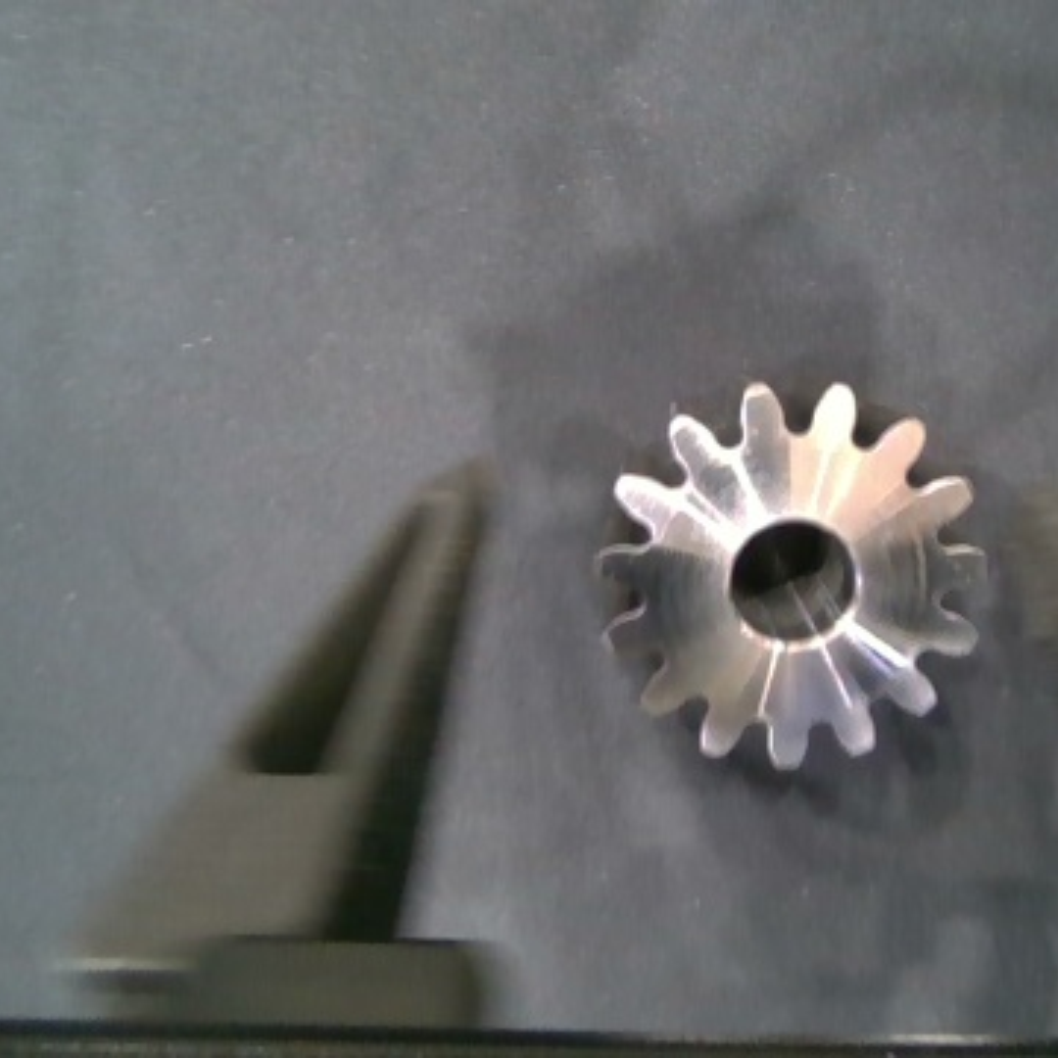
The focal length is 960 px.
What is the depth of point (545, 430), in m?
0.147
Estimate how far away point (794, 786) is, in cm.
16.0
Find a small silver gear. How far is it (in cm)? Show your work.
Pixel: (792, 574)
Opposite edges: (753, 387), (819, 721)
Size in pixels = √((819 - 753)² + (721 - 387)²) = 340 px
Actual size ≈ 4.4 cm
Depth = focal length · actual size / size in pixels = 960 · 4.4 / 340 = 12.4 cm
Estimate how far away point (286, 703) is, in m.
0.084
